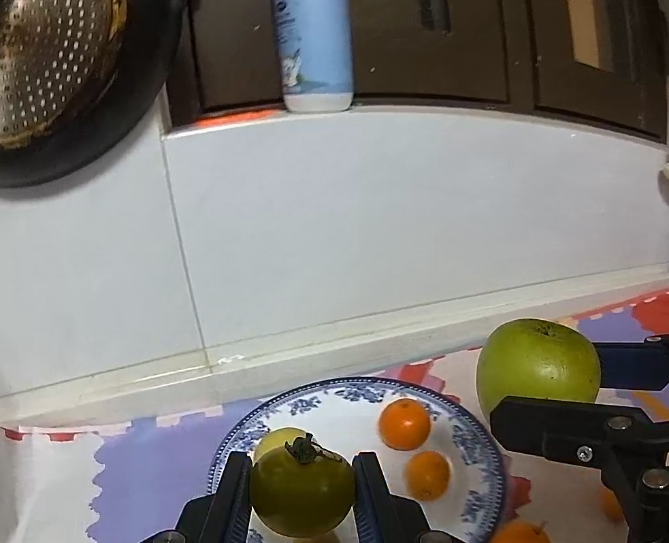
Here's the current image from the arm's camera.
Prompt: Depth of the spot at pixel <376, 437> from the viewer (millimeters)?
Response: ~316 millimeters

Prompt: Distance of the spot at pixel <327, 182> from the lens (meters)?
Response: ~0.337 meters

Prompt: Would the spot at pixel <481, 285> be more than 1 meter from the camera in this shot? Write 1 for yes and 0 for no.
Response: 0

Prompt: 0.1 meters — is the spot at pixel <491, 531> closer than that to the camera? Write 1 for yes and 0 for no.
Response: 0

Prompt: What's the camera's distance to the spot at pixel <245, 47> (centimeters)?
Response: ~33.9 centimeters

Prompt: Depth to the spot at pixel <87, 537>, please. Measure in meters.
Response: ~0.220 meters

